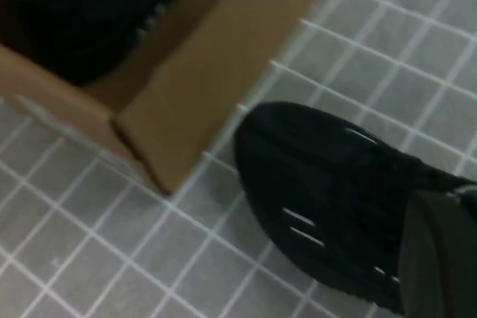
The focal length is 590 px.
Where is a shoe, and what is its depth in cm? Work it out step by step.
Location: (327, 189)
Opposite edges: (324, 283), (379, 139)
Apparent span = √((379 − 324)² + (283 − 139)²) = 154 px
Actual span ≈ 9.7 cm
Depth = focal length × actual span ÷ apparent span = 590 × 9.7 ÷ 154 = 37.2 cm
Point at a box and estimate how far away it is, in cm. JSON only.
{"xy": [153, 112], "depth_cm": 36.0}
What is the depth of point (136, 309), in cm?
40.1
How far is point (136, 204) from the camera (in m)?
0.439
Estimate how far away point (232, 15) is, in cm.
38.6
